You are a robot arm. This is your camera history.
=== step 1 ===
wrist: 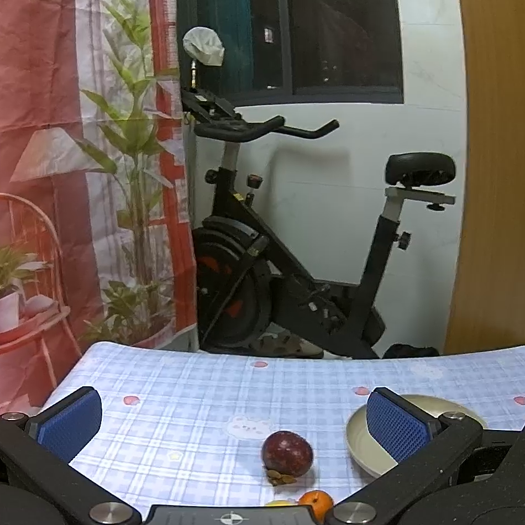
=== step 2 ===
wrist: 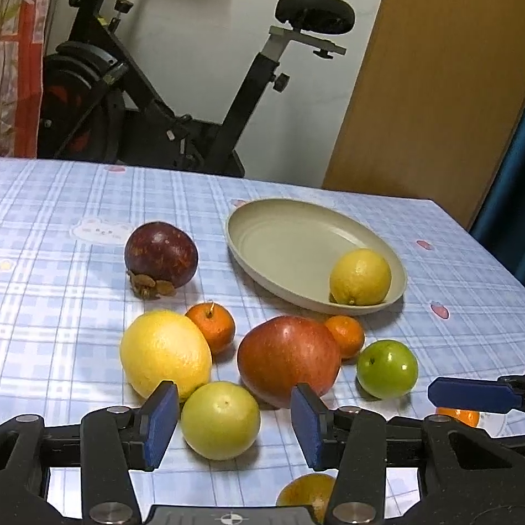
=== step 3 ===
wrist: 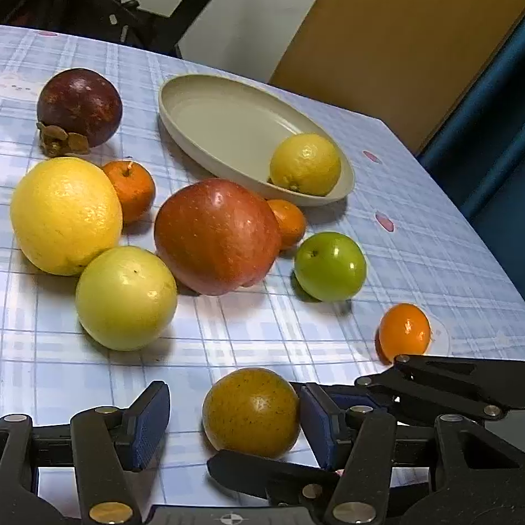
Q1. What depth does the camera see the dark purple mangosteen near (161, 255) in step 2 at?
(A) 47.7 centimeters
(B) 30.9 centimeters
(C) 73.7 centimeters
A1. (B) 30.9 centimeters

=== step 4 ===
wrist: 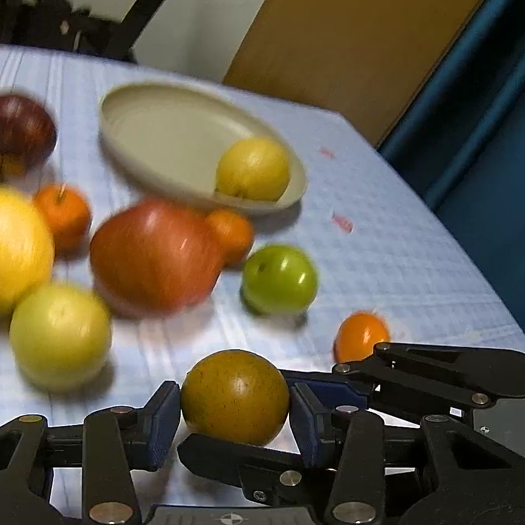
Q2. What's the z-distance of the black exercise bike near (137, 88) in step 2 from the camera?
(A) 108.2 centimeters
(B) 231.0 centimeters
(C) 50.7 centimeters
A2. (A) 108.2 centimeters

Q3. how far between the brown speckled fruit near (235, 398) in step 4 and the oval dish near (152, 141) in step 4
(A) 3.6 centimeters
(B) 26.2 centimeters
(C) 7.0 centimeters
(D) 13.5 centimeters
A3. (B) 26.2 centimeters

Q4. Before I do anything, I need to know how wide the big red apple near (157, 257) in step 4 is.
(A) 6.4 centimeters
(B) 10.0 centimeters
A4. (A) 6.4 centimeters

